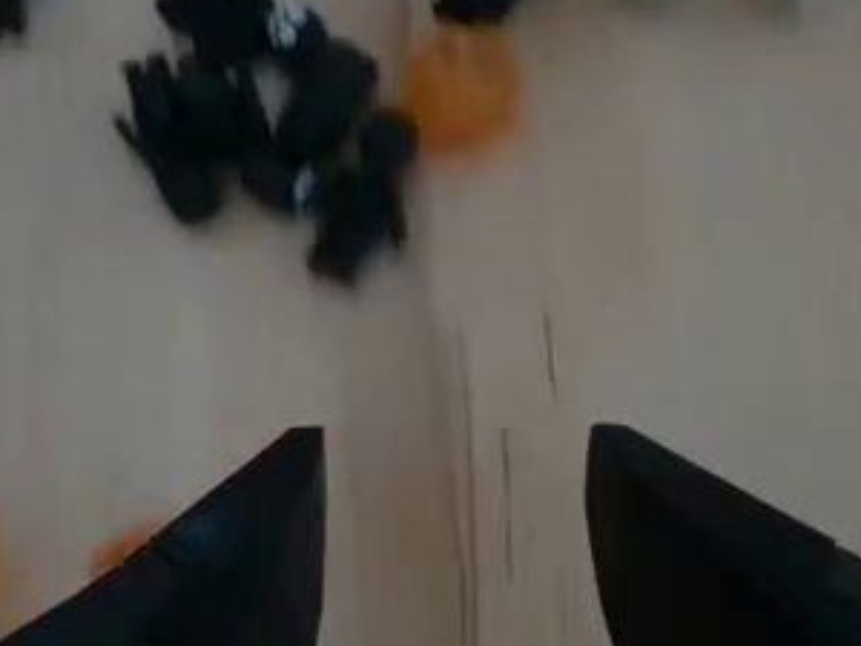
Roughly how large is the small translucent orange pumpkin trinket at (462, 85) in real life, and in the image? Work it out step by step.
True size ≈ 2.3 cm
Edges: (462, 27), (462, 147)
Size in the image = 147 - 27 = 120 px
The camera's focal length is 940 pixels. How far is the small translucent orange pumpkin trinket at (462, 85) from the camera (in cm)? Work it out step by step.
Distance = focal length · true size / size in the image = 940 · 2.3 / 120 = 18.0 cm
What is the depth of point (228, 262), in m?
0.187
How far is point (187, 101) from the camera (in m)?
0.183
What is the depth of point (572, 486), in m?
0.175
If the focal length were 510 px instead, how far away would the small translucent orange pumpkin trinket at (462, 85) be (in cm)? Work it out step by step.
Distance = focal length · true size / size in the image = 510 · 2.3 / 120 = 9.8 cm
